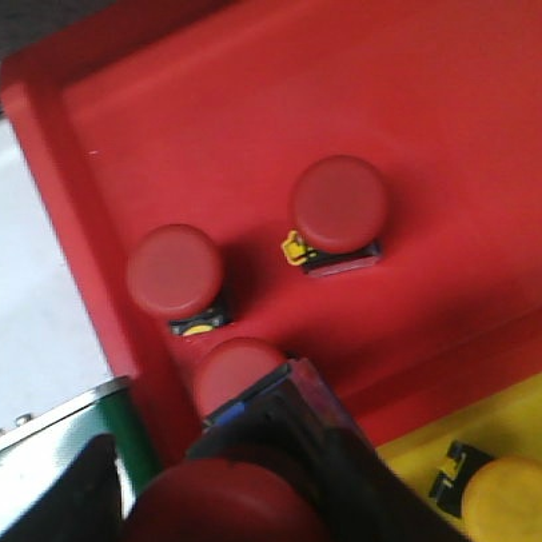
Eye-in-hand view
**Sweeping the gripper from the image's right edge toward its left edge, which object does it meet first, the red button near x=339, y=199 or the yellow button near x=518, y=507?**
the yellow button

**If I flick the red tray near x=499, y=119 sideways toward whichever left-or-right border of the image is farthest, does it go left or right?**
left

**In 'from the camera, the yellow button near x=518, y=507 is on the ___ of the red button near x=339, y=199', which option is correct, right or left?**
right

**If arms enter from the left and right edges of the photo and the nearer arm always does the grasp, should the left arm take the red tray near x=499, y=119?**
no

